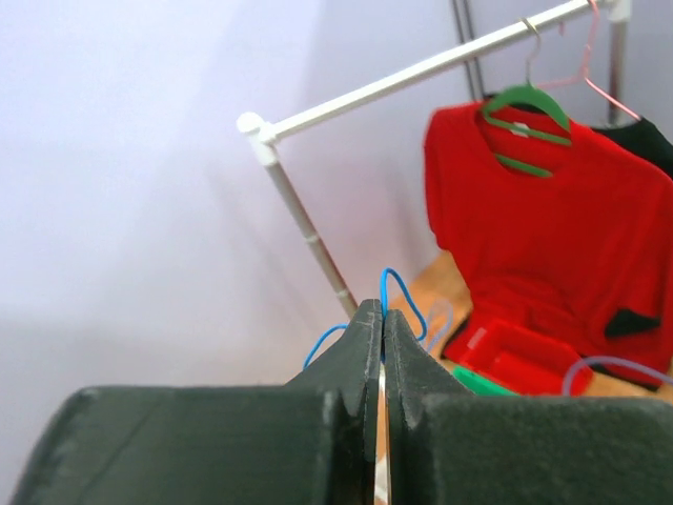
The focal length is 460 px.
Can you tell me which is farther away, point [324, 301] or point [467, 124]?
point [324, 301]
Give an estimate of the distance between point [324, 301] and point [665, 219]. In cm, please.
61 cm
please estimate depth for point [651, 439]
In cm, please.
3 cm
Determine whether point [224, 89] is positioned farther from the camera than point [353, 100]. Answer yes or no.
yes
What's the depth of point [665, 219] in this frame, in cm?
51 cm
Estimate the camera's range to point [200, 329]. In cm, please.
78 cm
